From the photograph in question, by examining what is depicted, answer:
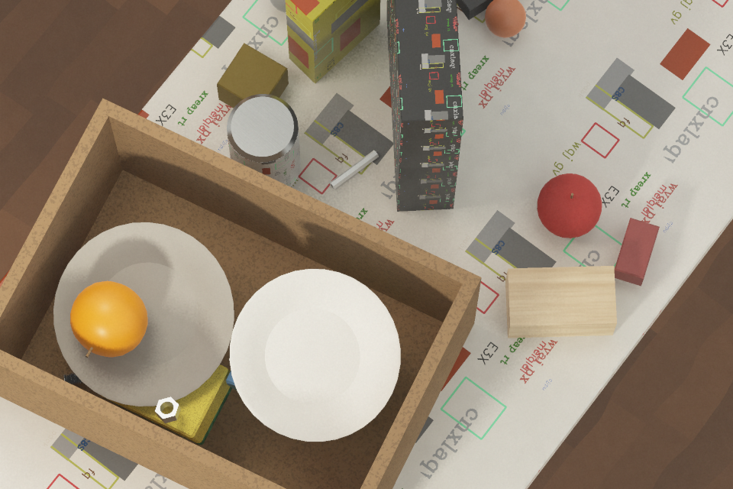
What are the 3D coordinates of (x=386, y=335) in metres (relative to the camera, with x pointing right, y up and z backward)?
(0.018, -0.082, -2.682)

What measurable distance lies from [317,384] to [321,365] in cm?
1.8

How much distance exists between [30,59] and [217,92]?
2.705ft

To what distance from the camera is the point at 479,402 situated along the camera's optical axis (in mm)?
2805

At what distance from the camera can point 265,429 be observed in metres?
2.79

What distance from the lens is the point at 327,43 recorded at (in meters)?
2.81

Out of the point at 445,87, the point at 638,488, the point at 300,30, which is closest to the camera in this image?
the point at 445,87

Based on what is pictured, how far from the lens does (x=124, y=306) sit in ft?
8.73

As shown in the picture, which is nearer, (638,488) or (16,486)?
(16,486)

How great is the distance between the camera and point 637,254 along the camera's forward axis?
2.81 meters

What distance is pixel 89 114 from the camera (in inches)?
142.51

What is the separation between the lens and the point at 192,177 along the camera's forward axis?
2764 millimetres

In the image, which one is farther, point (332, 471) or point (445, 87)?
point (332, 471)

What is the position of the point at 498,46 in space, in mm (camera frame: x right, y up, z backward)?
(128, 191, -2899)

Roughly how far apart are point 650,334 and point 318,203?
0.96 metres

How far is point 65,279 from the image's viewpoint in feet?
8.90

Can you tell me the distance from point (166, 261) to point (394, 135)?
10.31 inches
